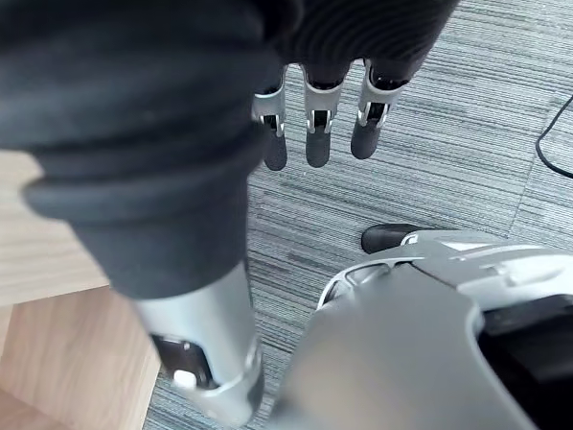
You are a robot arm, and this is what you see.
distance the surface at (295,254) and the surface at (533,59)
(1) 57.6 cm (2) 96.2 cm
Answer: 1
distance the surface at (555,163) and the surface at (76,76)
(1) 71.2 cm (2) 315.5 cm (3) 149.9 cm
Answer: 1
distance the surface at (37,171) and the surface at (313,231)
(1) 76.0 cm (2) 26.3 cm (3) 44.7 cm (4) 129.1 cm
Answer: 3
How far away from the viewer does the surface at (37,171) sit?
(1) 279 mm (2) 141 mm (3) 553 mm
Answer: 1
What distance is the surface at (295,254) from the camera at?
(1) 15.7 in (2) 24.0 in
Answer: 2
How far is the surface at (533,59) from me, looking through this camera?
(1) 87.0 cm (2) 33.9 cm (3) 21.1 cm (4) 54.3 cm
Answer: 4
